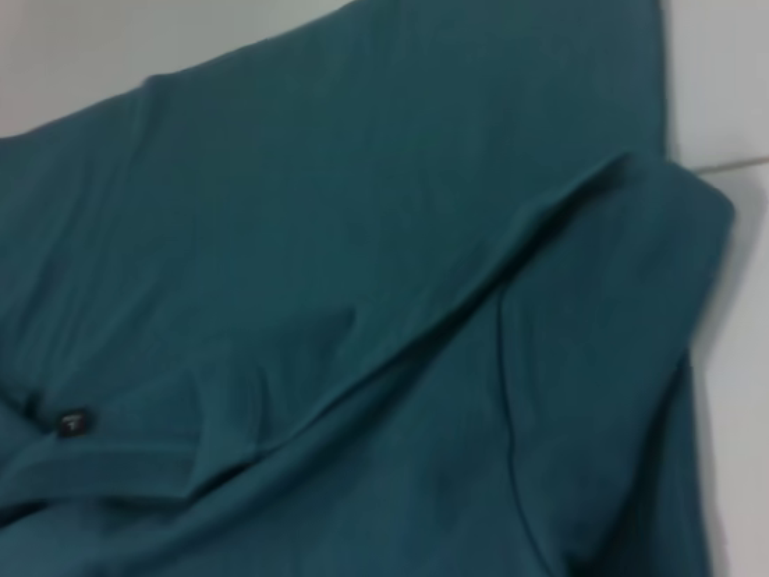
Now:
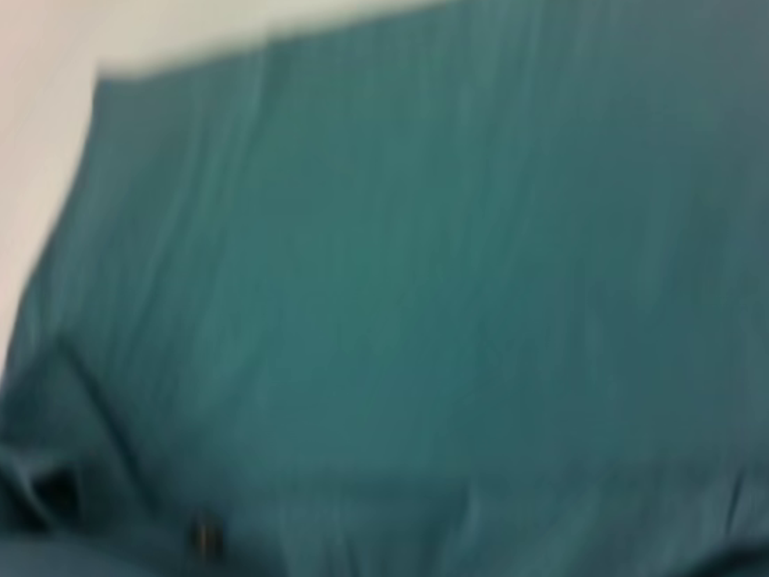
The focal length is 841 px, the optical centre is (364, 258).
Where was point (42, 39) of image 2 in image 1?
out of view
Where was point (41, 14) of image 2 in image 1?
out of view
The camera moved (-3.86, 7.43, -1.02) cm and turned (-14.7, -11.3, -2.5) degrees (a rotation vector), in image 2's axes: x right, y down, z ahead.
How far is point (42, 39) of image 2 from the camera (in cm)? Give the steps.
Match in image 1: out of view, so can't triangulate
Depth by eye ≈ 74.5 cm
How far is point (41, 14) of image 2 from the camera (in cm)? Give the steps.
Match in image 1: out of view, so can't triangulate
Depth by eye ≈ 76.7 cm
